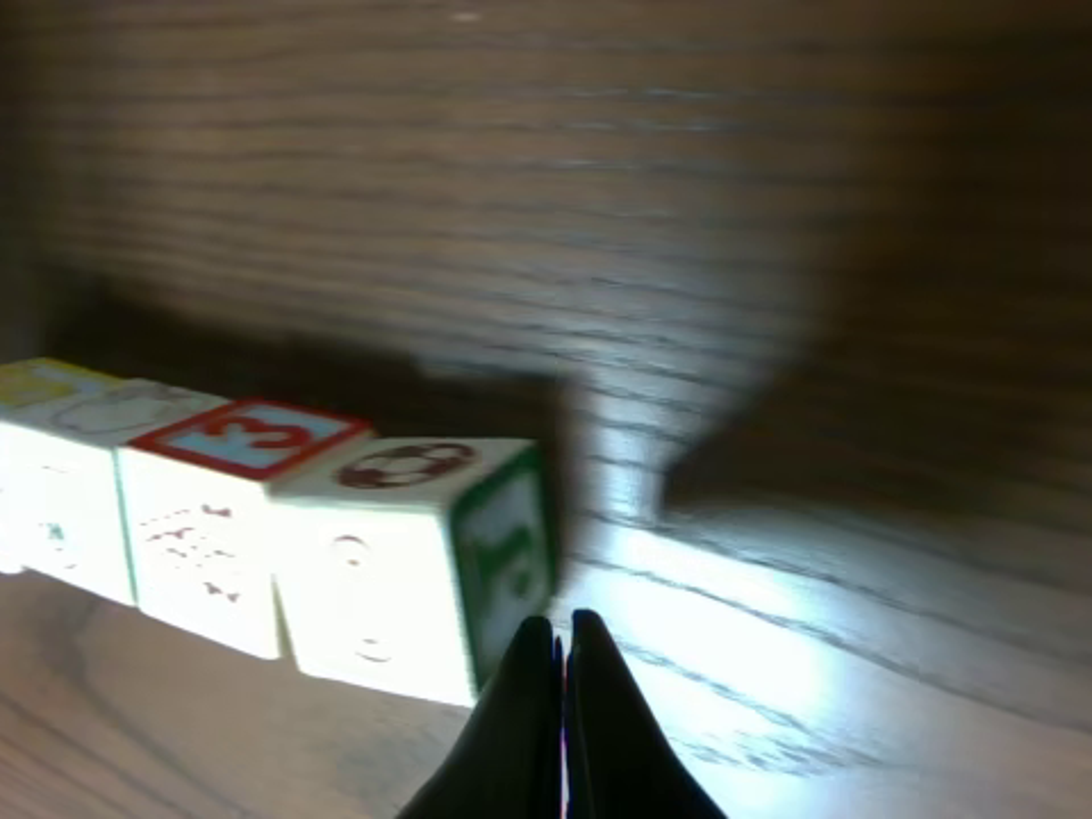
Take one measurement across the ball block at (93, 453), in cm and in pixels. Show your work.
Actual size ≈ 3.7 cm
Endpoints: (40, 569), (127, 381)
Apparent size = √((127 - 40)² + (569 - 381)²) = 207 px
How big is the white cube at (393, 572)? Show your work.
Actual size ≈ 4.1 cm
Endpoints: (278, 572), (551, 572)
Apparent size = 551 - 278 = 273 px
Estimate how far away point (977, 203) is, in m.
0.086
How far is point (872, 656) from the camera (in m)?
0.106
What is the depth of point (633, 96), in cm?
9.9
